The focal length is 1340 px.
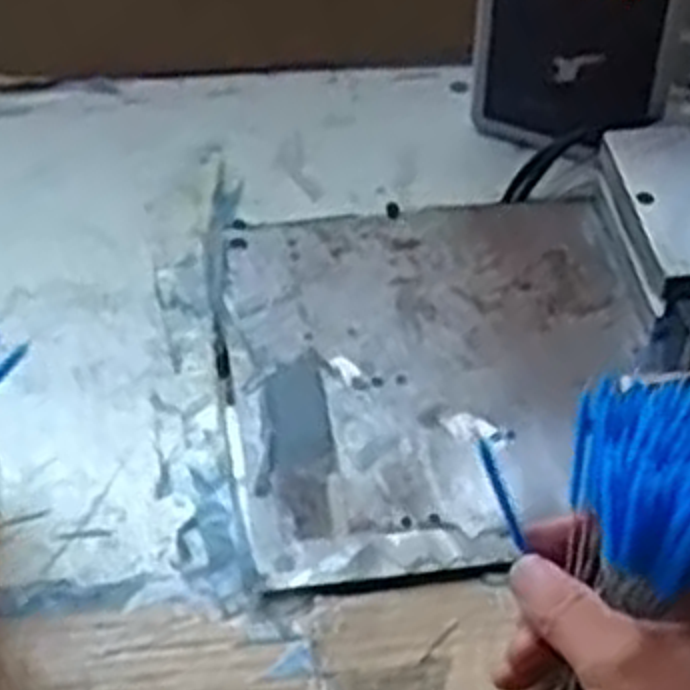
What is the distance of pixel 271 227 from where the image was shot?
71.2 cm

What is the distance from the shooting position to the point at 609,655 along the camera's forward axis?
0.44 metres

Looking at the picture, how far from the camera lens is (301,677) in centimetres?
52.3

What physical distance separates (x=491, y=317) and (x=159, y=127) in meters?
0.24

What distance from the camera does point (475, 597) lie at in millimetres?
548

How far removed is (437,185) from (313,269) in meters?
0.11

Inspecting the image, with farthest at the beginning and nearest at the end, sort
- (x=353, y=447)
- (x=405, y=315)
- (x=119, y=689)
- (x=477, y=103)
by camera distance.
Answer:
1. (x=477, y=103)
2. (x=405, y=315)
3. (x=353, y=447)
4. (x=119, y=689)

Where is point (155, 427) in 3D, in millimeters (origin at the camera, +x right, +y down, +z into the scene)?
(-89, 39, 627)

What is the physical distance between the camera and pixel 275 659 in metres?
0.53

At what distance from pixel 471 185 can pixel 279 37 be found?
0.18 metres

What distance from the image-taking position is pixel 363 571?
1.820ft

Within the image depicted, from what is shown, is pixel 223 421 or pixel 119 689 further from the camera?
pixel 223 421

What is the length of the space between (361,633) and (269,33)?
44.0 cm

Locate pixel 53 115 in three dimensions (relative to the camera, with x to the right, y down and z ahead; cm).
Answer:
(-16.8, -13.1, 79.5)

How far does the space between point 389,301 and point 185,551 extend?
0.17 m

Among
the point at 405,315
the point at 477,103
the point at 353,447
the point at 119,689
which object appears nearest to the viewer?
the point at 119,689

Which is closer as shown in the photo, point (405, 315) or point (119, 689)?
point (119, 689)

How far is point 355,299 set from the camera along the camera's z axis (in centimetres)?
67.0

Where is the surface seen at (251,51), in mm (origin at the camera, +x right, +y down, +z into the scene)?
(-58, -179, 851)

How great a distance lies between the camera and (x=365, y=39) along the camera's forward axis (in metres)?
0.85

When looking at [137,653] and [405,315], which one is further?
[405,315]

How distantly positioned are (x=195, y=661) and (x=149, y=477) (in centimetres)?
10.5

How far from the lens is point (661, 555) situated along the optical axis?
43.7 cm
